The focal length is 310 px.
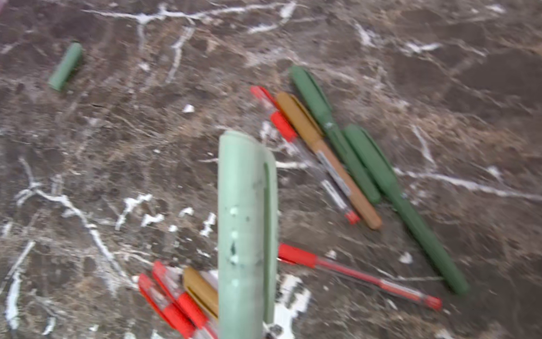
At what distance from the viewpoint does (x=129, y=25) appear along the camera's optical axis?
14.58 inches

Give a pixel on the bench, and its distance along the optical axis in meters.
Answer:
(467, 3), 0.311 meters

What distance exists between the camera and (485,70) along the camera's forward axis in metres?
0.285

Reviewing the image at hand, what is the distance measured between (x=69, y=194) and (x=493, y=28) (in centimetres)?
42.1

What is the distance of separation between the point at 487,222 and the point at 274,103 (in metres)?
0.187

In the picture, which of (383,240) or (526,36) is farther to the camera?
(526,36)

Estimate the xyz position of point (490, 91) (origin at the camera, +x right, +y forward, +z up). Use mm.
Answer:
(175, 278, 58)

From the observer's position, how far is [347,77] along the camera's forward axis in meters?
0.302

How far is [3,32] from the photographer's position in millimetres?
405

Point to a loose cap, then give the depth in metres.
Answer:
[65, 67], 0.349 metres

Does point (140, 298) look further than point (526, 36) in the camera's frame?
No

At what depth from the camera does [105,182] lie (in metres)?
0.297

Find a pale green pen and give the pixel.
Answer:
(244, 292)

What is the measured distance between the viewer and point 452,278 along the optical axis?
0.737 ft

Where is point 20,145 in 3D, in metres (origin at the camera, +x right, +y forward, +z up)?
(-0.290, 0.330, 0.026)

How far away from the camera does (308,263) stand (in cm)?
23.9

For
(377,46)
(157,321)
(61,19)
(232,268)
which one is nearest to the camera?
(232,268)

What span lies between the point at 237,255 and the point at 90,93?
0.343 meters

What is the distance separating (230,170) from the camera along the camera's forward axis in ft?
0.274

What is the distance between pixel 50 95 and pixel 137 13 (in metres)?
0.140
